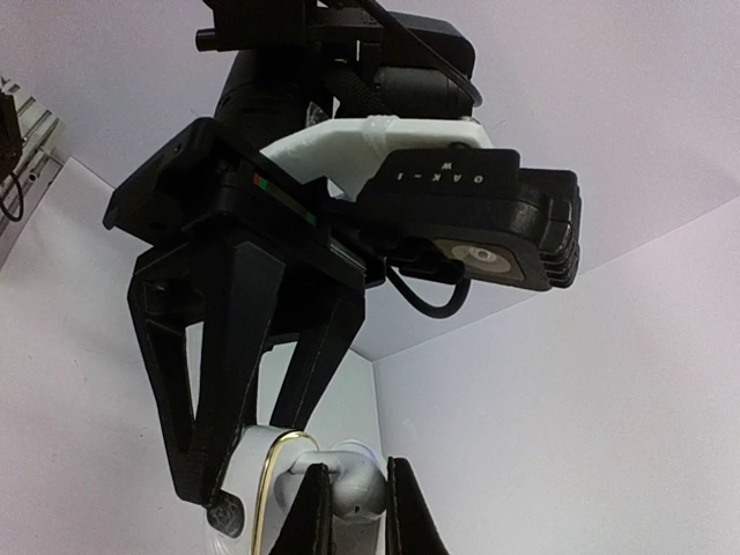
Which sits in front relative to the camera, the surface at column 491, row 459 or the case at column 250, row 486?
The case at column 250, row 486, it seems.

